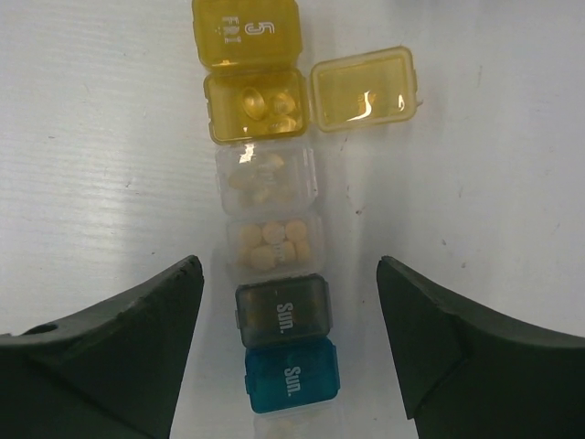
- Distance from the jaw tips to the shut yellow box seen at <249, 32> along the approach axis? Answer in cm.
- 6.3 cm
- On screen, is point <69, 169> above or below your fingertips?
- above
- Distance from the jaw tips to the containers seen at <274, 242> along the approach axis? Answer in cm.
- 0.7 cm
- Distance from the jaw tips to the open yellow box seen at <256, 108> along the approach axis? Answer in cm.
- 4.3 cm
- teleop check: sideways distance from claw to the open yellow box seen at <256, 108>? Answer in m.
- left: 0.014 m
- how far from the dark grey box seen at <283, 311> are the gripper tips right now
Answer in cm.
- 2.0 cm
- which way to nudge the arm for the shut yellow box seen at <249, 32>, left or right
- left
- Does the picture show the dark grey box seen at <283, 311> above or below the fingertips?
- below
